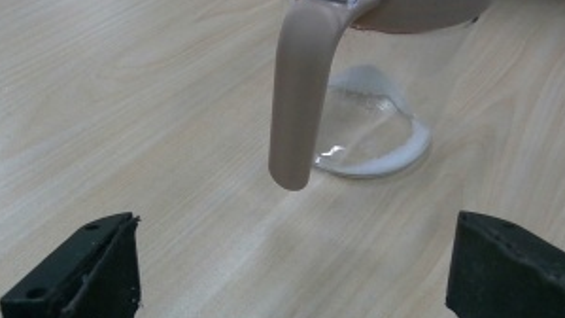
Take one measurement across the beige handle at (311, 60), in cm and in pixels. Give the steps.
True size ≈ 6.2 cm
Endpoints: (269, 167), (334, 3)
Size in the image = sqrt((334 - 269)^2 + (167 - 3)^2) = 176 px
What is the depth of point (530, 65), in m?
0.26
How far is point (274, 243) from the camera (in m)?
0.18
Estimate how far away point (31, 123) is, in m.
0.22
